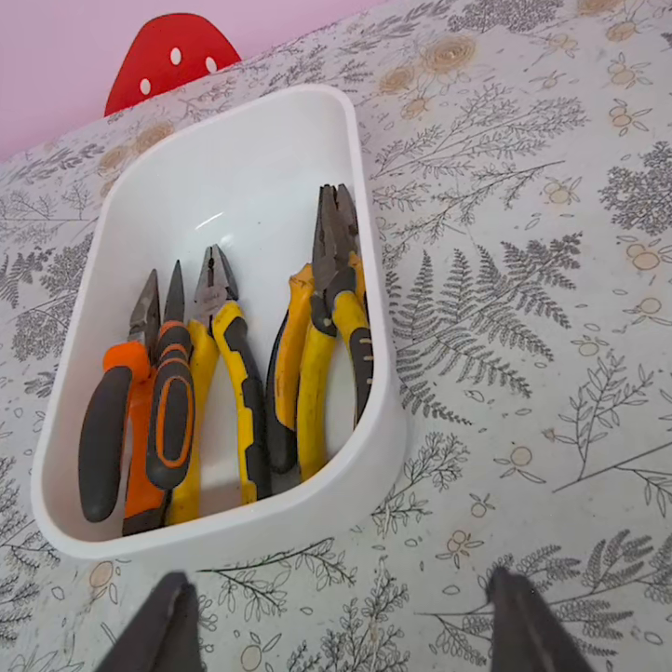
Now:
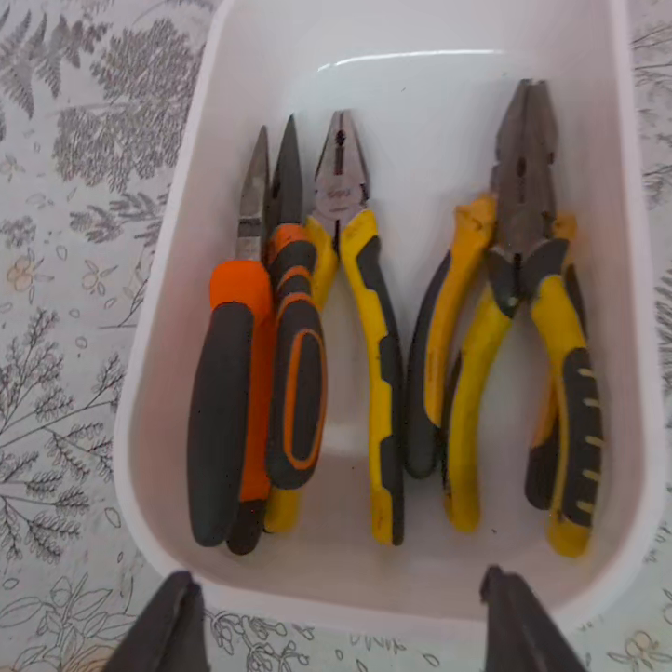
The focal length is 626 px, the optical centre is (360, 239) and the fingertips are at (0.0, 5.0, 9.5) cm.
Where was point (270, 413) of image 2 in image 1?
[148, 436]
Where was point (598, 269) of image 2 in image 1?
[365, 276]
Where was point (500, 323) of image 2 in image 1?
[323, 341]
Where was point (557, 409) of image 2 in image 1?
[350, 371]
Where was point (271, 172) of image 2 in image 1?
[161, 295]
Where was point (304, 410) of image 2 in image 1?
[173, 426]
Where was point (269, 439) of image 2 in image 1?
[148, 453]
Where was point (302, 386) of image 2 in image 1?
[170, 410]
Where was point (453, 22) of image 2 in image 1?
[278, 169]
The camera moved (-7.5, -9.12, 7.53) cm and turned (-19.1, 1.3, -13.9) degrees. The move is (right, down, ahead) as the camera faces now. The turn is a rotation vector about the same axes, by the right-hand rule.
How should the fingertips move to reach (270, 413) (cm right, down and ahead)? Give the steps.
Match in image 1: (148, 436)
Lens distortion: small
With the camera's turn undone = (148, 436) rotated by (19.1, -1.3, 13.9) degrees = (124, 168)
Disparity in y = 168 − 413 = -245 px
Pixels from centre = 168 − 239 = -71 px
Depth = (focal length × move down − pixels from centre × move ahead) ÷ disparity = (626 × (-9.12) − (-71) × 7.53) ÷ (-245) = (-5709.12 − (-534.63)) ÷ (-245) = -5174.49 ÷ (-245) = 21.1 cm
Right of the camera ≈ -3.0 cm
Down from the camera ≈ 5.5 cm
From the fingertips = (right, down, depth) − fingertips = (-3.0, 5.5, 21.1) − (0.0, 5.0, 9.5) = (-3.0, 0.5, 11.6) cm
Would the fingertips close on that exact spot? no
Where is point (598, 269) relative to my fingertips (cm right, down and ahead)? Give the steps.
Match in image 1: (365, 276)
Lens distortion: small
With the camera's turn undone = (365, 276) rotated by (19.1, -1.3, 13.9) degrees = (367, 63)
Disparity in x = 367 − 598 = -231 px
Pixels from centre = 367 − 360 = 7 px
Depth = (focal length × move right − pixels from centre × move ahead) ÷ disparity = (626 × (-7.5) − 7 × 7.53) ÷ (-231) = (-4695 − 52.71) ÷ (-231) = -4747.71 ÷ (-231) = 20.6 cm
Right of the camera = (x − centre x) × depth ÷ focal length = (598 − 360) × 20.6 ÷ 626 = 7.8 cm
Down from the camera = (y − centre y) × depth ÷ focal length = (269 − 239) × 20.6 ÷ 626 = 1.0 cm
From the fingertips = (right, down, depth) − fingertips = (7.8, 1.0, 20.6) − (0.0, 5.0, 9.5) = (7.8, -4.0, 11.1) cm
Would the fingertips close on that exact spot? no
